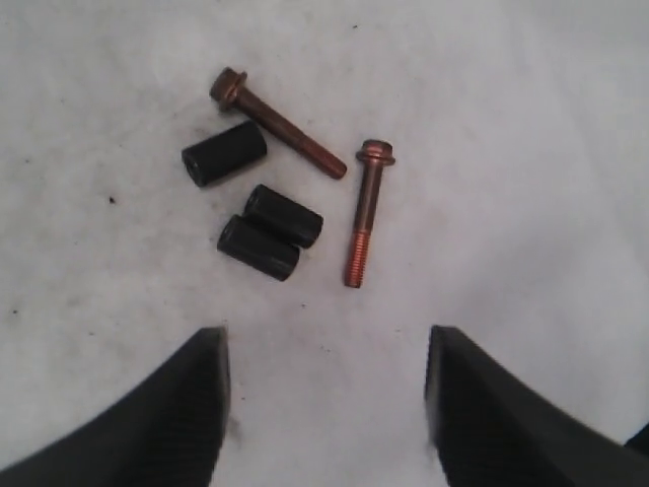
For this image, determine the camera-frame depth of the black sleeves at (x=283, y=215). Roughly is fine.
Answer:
23 centimeters.
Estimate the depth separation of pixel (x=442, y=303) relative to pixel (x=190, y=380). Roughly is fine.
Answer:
19 centimeters.
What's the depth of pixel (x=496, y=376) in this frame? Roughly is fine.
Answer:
9 centimeters.
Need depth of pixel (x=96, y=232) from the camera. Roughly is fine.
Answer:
21 centimeters.
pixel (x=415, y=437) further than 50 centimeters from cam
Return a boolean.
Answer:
False
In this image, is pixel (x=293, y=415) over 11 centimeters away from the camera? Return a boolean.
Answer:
True
